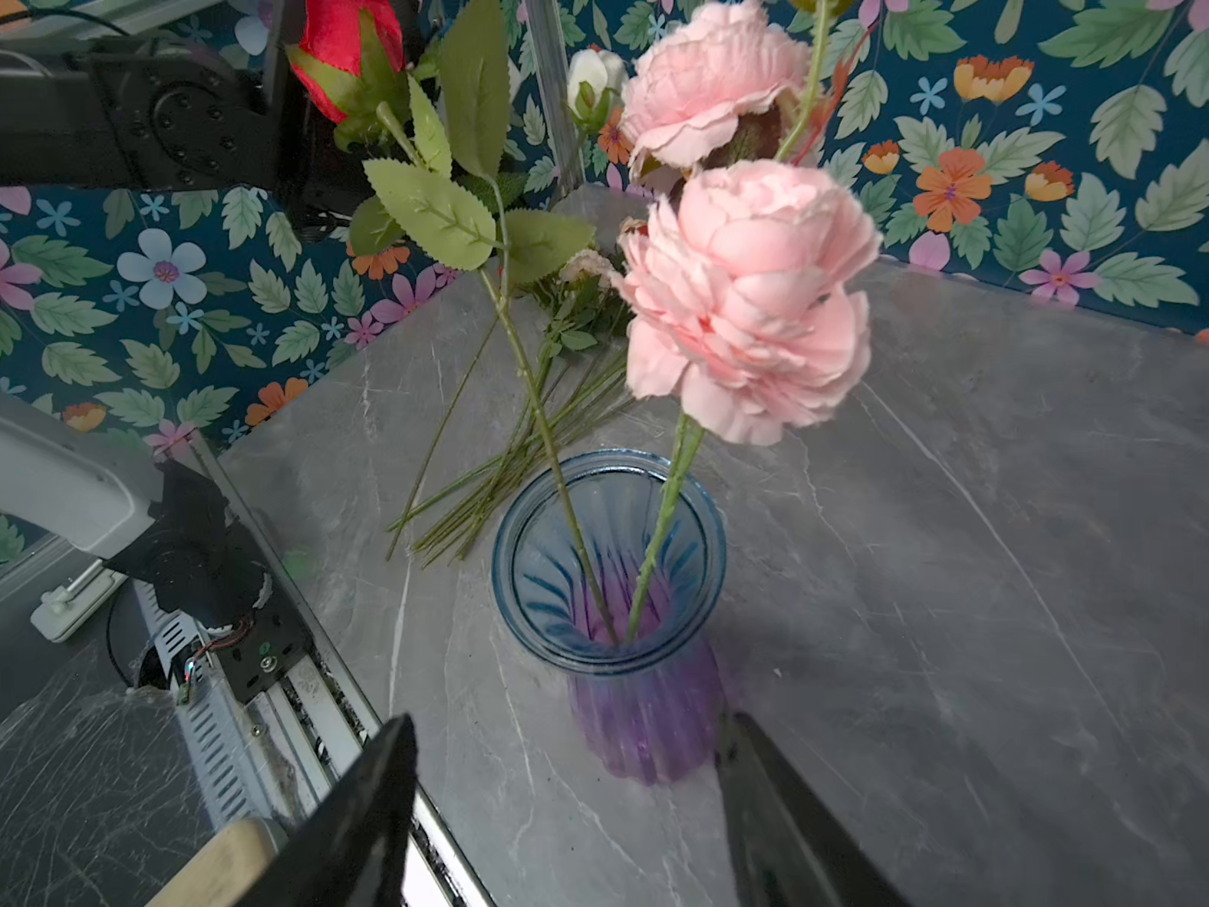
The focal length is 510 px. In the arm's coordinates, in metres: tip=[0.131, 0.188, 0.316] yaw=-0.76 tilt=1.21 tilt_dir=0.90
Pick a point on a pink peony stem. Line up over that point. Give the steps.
Pink peony stem: at (750, 305)
Going straight down, the gripper lands at: (673, 880)
Offset right in the image ≈ 0.052 m
Offset up in the image ≈ 0.081 m
Image right, in the arm's axes = (cos(yaw), sin(yaw)) = (cos(-0.76), sin(-0.76)) = (0.725, -0.689)
Image up, in the arm's axes = (-sin(yaw), cos(yaw)) = (0.689, 0.725)
Move = offset right · image right + offset up · image up = 0.052 · (0.725, -0.689) + 0.081 · (0.689, 0.725) = (0.094, 0.023) m
Target = tip + move = (0.131, 0.188) + (0.094, 0.023) = (0.225, 0.211) m
Distance to move = √(0.094² + 0.023²) = 0.097 m
Lined up before the move (within 0.02 m)? 0.097 ≥ 0.02, so no
